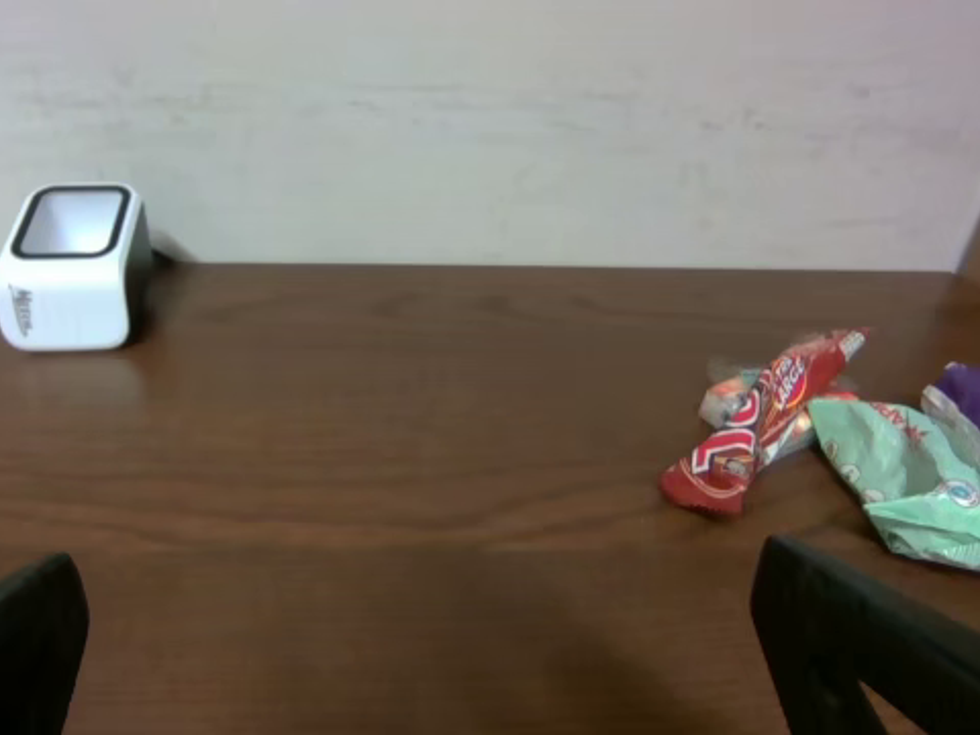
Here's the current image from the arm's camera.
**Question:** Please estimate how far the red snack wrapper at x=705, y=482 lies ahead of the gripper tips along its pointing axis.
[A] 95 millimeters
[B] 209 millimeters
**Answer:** [B]

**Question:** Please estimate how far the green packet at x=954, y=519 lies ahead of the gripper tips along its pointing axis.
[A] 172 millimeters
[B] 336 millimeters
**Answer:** [A]

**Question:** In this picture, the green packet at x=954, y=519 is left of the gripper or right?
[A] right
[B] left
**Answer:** [A]

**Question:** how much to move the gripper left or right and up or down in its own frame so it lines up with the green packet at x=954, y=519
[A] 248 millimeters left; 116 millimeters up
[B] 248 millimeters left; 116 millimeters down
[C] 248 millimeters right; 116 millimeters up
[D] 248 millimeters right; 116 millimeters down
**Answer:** [D]

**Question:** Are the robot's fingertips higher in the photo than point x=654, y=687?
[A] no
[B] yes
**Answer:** [B]

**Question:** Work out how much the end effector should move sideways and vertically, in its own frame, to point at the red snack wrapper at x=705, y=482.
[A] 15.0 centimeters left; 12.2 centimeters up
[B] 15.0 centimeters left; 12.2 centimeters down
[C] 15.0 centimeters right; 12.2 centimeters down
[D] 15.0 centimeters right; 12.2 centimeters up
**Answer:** [C]

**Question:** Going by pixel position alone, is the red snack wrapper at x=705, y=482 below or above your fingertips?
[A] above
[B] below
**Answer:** [A]

